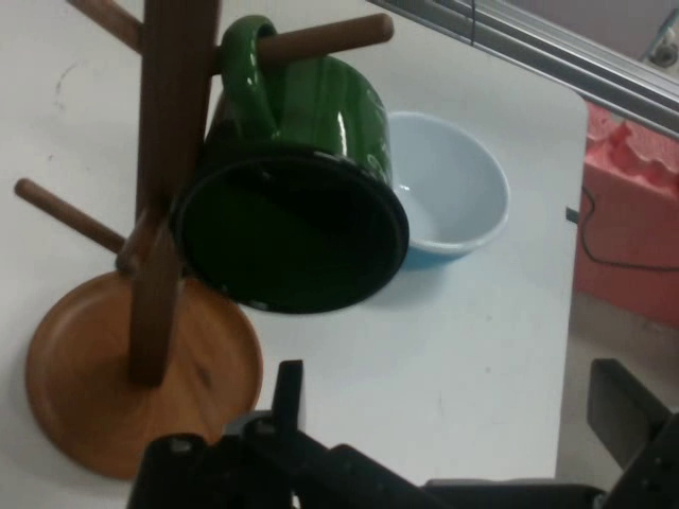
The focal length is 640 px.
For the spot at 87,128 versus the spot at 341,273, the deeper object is the spot at 87,128.
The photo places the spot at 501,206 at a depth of 21 inches.
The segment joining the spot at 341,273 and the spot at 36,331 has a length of 10 inches.
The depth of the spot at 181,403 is 17 inches.
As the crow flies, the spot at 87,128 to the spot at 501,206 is 14 inches.
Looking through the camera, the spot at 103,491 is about 15 inches away.
